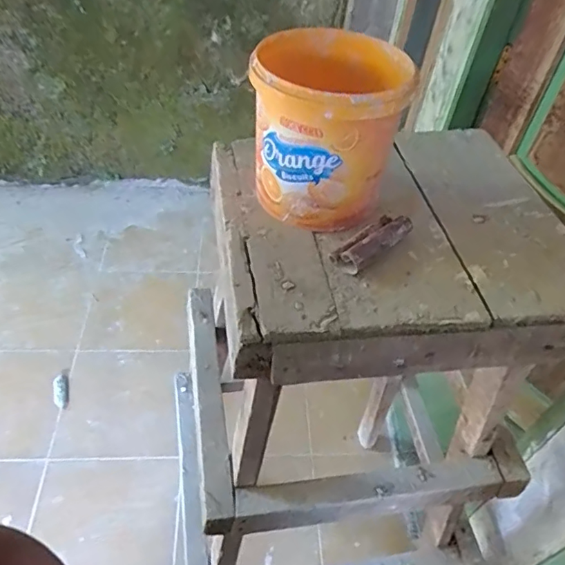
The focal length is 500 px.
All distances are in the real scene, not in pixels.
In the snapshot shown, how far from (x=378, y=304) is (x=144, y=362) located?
137.8cm

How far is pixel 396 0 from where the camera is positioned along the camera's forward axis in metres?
1.770

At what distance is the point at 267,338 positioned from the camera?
460mm

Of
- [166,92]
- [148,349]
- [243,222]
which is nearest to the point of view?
[243,222]

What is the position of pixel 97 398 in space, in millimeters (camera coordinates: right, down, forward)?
(-587, 369, 1598)

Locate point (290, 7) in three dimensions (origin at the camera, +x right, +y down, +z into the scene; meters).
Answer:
(0.029, -1.002, 1.841)

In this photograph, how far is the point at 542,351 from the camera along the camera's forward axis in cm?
52.3

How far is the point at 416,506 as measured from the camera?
0.725 metres

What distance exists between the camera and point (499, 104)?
1233mm

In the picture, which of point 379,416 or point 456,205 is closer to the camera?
point 456,205

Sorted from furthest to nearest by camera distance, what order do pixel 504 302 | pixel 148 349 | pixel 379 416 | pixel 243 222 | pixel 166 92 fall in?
pixel 166 92 → pixel 148 349 → pixel 379 416 → pixel 243 222 → pixel 504 302

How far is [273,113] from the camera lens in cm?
48.1

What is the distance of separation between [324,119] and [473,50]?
94.0 cm

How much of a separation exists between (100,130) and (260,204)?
1756mm

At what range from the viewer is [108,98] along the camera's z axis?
1.921 metres

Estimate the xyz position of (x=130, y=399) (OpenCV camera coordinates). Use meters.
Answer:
(-0.488, 0.377, 1.626)

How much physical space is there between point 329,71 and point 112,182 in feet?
5.794

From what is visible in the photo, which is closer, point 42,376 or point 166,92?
point 42,376

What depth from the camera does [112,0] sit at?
1.633 m

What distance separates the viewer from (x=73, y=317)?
1.772 m

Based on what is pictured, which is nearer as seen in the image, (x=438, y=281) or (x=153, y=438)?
(x=438, y=281)

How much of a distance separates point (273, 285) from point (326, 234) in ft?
0.328

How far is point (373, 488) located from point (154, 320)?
127.1cm
